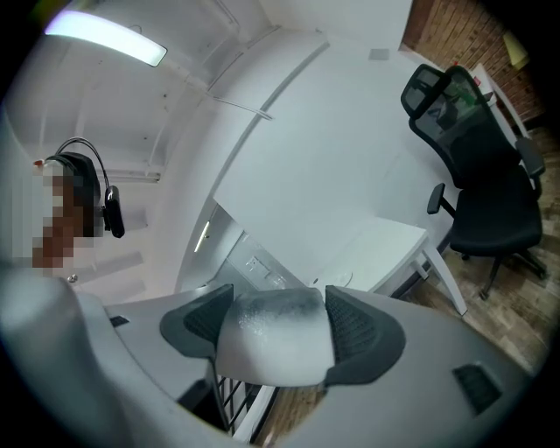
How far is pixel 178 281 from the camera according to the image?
86.22 inches

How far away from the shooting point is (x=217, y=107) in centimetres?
127.4

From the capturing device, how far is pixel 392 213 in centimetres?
89.9

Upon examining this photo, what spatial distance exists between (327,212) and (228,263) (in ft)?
14.406

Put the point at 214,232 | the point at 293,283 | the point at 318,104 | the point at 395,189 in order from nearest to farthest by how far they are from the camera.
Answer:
the point at 395,189 → the point at 318,104 → the point at 293,283 → the point at 214,232

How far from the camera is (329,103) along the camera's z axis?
0.932 metres

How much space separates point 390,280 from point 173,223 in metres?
2.958

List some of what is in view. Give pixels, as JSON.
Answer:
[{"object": "black office chair", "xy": [477, 166]}]

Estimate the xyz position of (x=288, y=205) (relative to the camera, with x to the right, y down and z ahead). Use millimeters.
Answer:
(95, -154, 1207)

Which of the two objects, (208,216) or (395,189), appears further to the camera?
(208,216)

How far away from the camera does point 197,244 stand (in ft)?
6.432

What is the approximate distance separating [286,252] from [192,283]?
4.836 m

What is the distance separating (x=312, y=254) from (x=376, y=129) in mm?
1261

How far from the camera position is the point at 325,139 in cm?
100.7

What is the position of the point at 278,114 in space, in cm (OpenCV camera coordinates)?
(0.7, -107.9, 110.6)

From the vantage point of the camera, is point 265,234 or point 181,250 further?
point 181,250

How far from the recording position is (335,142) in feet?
3.225

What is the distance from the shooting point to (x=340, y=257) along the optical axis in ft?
3.282
